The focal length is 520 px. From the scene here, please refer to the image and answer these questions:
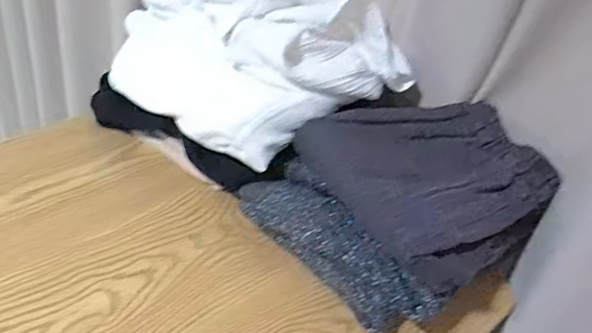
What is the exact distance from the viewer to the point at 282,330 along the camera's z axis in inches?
21.38

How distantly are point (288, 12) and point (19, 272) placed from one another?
0.430m

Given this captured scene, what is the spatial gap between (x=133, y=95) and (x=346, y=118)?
27.3cm

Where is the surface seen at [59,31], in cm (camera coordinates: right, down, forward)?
(-45.5, -26.2, 97.2)

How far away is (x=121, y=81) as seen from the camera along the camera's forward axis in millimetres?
680

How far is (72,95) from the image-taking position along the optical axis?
1.027 meters

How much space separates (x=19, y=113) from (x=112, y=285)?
2.908 feet

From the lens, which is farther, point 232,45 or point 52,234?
point 232,45

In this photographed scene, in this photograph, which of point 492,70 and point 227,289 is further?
point 492,70

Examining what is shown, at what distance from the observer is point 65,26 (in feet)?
3.116

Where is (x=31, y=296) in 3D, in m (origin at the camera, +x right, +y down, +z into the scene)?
(-0.275, 0.135, 0.499)

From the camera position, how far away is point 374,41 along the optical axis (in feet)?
2.133

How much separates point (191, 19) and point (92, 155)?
0.735 ft

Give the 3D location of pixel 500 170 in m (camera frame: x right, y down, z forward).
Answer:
(0.209, 0.007, 0.608)

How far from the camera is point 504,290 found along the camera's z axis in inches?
25.32

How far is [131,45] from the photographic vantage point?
697mm

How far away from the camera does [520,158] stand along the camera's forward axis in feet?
2.006

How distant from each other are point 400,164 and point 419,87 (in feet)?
0.433

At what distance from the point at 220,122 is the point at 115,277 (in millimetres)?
223

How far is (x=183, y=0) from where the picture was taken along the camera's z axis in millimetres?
709

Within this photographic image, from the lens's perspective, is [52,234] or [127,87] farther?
[127,87]
